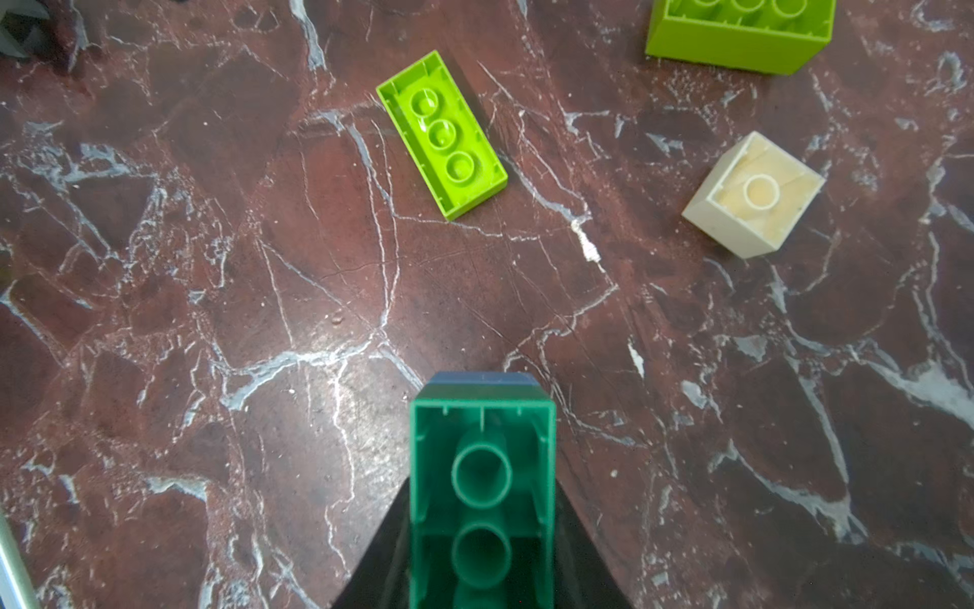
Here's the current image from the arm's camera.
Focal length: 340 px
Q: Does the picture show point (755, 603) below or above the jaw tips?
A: Point (755, 603) appears below the jaw tips in the picture.
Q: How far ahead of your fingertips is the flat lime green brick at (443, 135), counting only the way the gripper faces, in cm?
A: Something like 10.8cm.
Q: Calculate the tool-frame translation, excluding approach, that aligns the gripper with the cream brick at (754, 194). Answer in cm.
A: It's 10.6cm to the right and 6.2cm up.
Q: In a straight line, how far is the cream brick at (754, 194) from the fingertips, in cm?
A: I estimate 14.3cm.
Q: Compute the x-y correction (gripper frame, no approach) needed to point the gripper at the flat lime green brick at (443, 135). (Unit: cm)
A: Go 1.8cm to the left and 8.0cm up.
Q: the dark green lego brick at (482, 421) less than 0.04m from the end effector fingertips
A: Yes
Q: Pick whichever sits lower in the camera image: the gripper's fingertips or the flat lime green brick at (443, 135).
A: In the camera image, the gripper's fingertips appear lower than the flat lime green brick at (443, 135).
